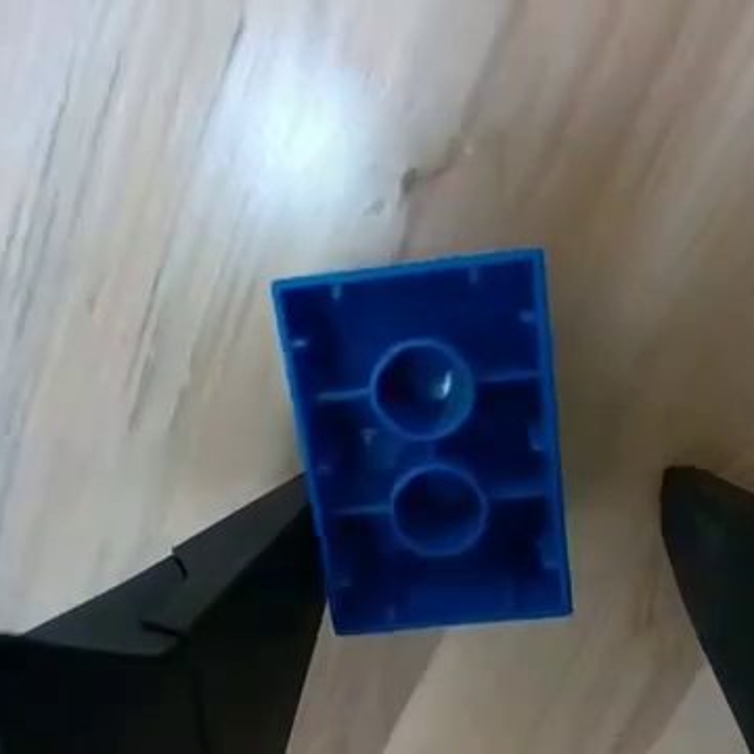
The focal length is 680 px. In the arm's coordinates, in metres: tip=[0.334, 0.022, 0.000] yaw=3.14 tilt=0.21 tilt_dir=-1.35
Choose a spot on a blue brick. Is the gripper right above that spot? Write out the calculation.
Blue brick: pixel (415, 342)
Going straight down, the gripper lands at: (496, 501)
Gap right in the image ≈ -0.010 m
Gap up in the image ≈ 0.028 m
Image right, in the arm's axes = (cos(yaw), sin(yaw)) = (cos(3.14), sin(3.14)) = (-1.000, 0.002)
Image up, in the arm's axes = (-sin(yaw), cos(yaw)) = (-0.002, -1.000)
Move = gap right · image right + gap up · image up = -0.010 · (-1.000, 0.002) + 0.028 · (-0.002, -1.000) = (0.010, -0.028) m
Target = tip + move = (0.334, 0.022) + (0.010, -0.028) = (0.344, -0.006) m
Length of the move = √(0.010² + (-0.028)²) = 0.030 m
Lined up (within 0.02 m)? 0.030 ≥ 0.02, so no
